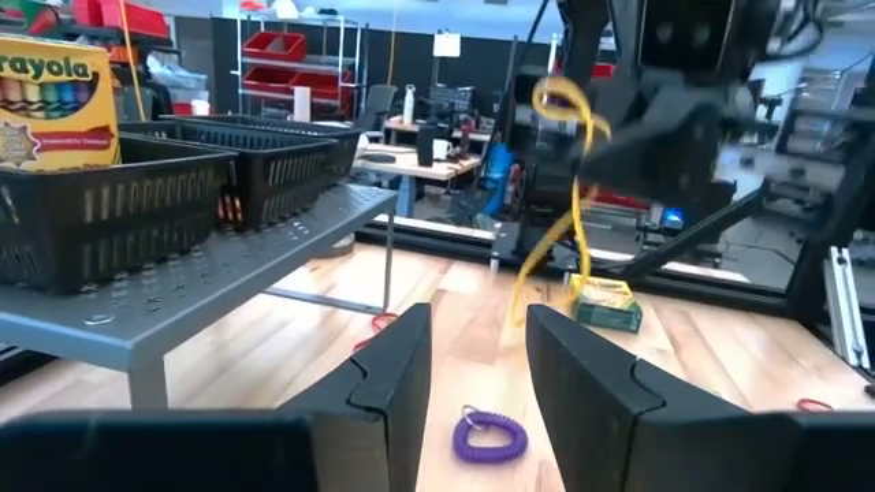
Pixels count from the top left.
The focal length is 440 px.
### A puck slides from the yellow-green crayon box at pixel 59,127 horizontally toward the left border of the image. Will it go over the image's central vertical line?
No.

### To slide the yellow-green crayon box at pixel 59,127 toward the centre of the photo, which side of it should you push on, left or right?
Left.

